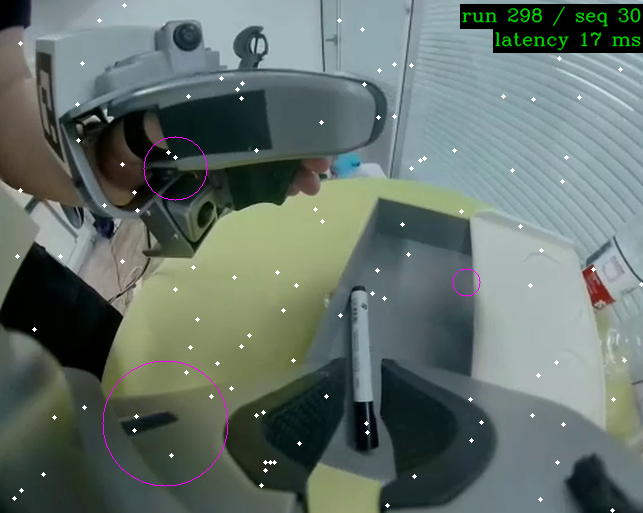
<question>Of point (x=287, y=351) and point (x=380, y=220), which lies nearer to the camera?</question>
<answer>point (x=287, y=351)</answer>
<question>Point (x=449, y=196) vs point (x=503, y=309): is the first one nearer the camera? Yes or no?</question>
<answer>no</answer>
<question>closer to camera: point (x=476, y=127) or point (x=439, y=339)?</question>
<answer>point (x=439, y=339)</answer>
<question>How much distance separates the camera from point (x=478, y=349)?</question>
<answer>0.102 m</answer>
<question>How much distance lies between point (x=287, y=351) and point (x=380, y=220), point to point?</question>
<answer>0.191 m</answer>
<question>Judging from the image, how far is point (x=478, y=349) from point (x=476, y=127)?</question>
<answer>0.581 m</answer>
